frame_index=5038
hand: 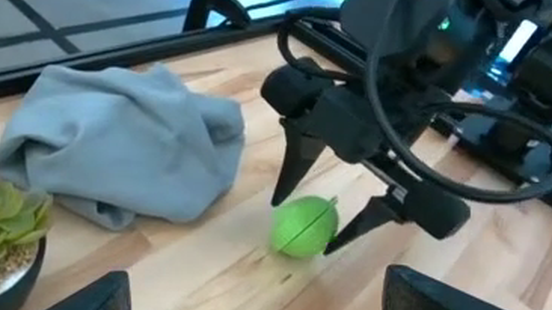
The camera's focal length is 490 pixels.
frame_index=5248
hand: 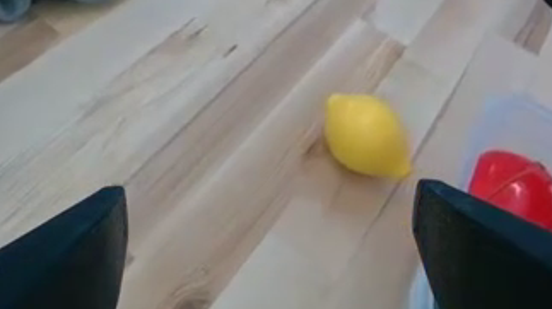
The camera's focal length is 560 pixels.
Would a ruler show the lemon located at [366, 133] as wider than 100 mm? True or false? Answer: False
